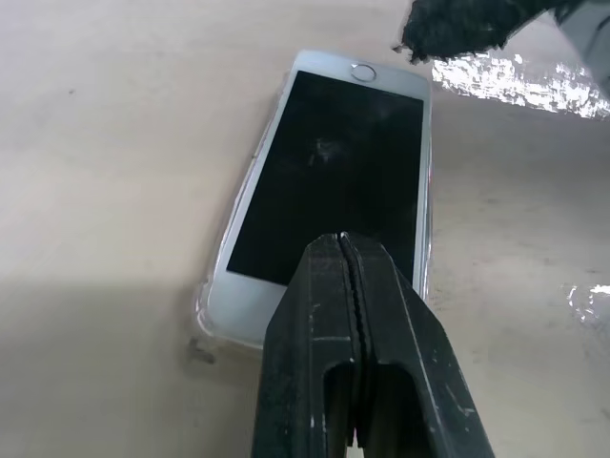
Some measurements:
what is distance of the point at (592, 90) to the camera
7.2in
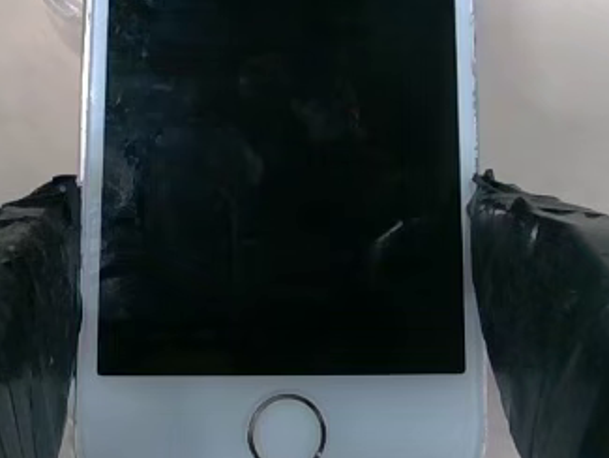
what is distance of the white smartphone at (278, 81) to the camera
3.9in
